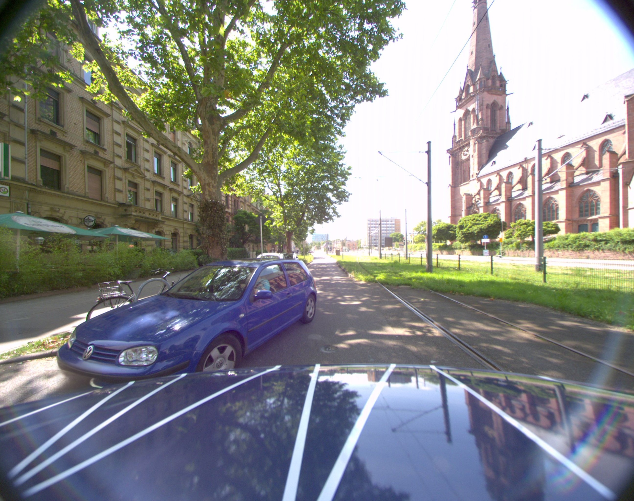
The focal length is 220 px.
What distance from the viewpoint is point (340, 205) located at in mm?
28289

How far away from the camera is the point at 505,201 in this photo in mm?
48167

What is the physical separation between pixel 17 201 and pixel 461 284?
21352mm

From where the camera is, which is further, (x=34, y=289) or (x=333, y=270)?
(x=333, y=270)

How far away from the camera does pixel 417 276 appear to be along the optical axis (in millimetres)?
12054

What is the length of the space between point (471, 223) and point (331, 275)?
39.0 m

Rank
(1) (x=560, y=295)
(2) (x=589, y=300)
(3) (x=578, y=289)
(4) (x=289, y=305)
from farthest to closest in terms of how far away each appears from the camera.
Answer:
(3) (x=578, y=289) > (1) (x=560, y=295) > (2) (x=589, y=300) > (4) (x=289, y=305)

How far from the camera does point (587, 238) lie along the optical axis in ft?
82.5

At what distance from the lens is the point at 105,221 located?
16.0 metres

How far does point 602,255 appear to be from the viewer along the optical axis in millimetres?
23918

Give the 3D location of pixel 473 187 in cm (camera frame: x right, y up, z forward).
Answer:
(4290, 1803, 6165)

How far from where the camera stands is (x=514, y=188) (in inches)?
2014

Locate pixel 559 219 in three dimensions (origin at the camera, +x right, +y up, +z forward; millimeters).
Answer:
(42188, 5835, 39024)

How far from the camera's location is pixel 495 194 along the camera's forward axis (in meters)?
55.5

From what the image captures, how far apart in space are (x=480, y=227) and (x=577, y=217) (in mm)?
15620

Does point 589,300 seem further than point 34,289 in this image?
No

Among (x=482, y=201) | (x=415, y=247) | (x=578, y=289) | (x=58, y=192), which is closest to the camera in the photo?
(x=578, y=289)

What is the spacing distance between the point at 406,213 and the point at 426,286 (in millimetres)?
25347

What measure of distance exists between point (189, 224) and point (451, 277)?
26675 mm

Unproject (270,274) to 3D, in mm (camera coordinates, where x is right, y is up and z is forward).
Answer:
(-812, -367, 3759)

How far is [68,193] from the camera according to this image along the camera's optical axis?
1361 centimetres

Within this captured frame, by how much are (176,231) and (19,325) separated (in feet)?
69.3

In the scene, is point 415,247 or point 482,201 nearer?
point 482,201
